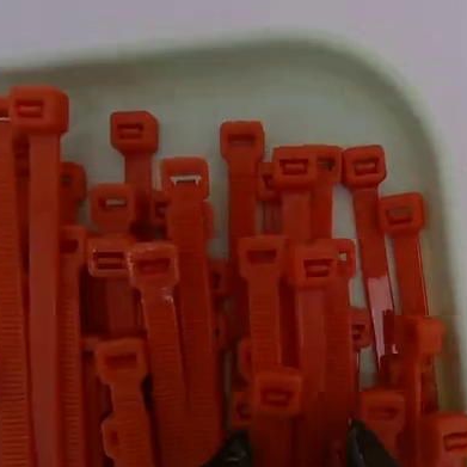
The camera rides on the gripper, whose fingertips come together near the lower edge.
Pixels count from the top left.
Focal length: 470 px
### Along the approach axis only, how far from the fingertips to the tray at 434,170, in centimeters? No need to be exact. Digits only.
3

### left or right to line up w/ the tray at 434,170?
right

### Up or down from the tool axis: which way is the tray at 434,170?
up

